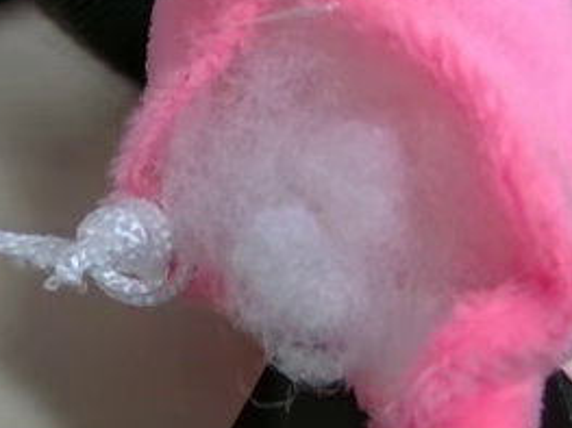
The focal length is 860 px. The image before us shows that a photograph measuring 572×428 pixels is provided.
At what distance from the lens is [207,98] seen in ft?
0.245

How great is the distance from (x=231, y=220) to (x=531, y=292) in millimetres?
25

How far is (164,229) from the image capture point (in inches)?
2.92

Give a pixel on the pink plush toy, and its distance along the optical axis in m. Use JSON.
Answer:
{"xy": [399, 292], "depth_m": 0.065}

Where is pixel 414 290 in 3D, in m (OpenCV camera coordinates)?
(0.010, 0.006, 0.064)

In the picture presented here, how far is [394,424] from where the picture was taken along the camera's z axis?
0.062m

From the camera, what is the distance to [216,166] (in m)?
0.073

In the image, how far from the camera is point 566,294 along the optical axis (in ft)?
0.190

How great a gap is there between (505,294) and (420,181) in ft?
0.036

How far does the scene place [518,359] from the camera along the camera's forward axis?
5.9 centimetres

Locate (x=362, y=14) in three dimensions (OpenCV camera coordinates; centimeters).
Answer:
(0.6, -1.6, 6.7)

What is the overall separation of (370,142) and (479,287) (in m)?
0.014

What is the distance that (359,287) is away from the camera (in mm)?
67

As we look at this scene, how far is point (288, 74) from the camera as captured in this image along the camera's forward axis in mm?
71
